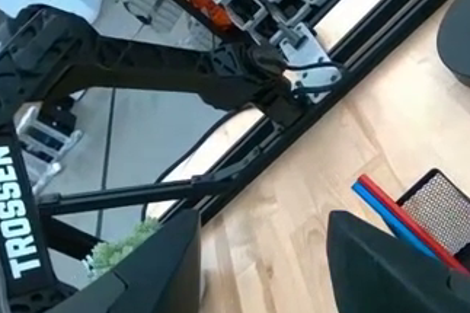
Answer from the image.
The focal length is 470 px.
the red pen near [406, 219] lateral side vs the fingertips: Right.
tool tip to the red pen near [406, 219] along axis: 0.20 meters.
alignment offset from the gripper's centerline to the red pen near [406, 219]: Right: 0.13 meters and down: 0.11 meters.
